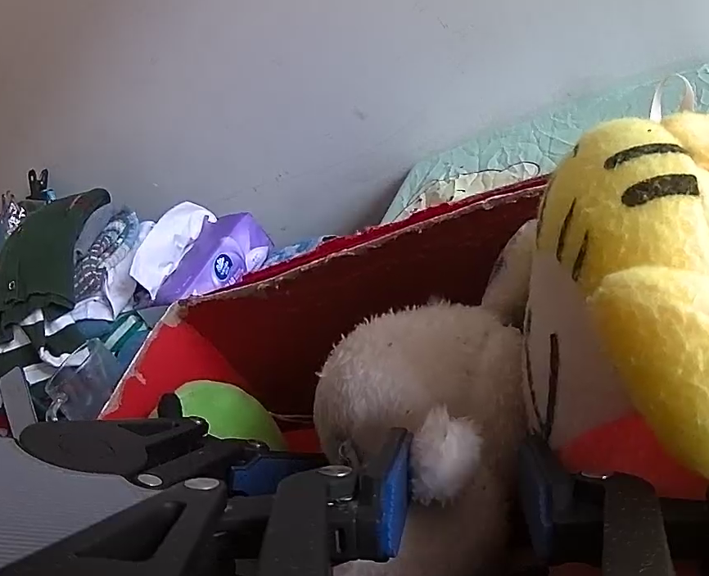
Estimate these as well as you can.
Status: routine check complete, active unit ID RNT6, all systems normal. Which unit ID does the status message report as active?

RNT6

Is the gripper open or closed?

The gripper is open.

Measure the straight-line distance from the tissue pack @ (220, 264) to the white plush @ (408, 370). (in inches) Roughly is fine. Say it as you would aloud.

twenty-one inches

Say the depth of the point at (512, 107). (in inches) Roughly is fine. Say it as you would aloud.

twenty-three inches

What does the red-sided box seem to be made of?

Cardboard

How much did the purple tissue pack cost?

Can't tell from the photo

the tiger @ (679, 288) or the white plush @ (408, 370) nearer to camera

the tiger

